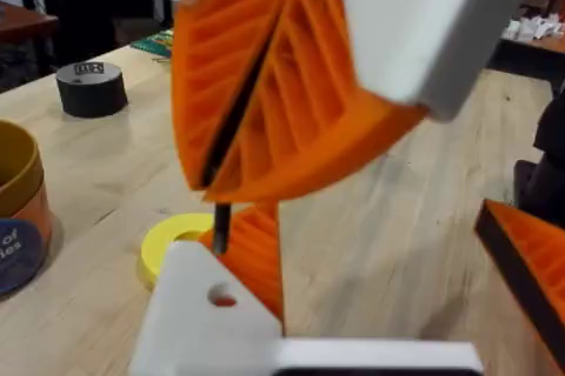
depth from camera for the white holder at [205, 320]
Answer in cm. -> Somewhere near 9.9 cm.
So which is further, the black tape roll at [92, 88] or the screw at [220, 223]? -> The black tape roll, by depth.
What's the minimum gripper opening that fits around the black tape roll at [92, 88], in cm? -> Probably around 8.1 cm.
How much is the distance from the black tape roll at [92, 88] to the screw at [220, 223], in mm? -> The distance is about 516 mm.
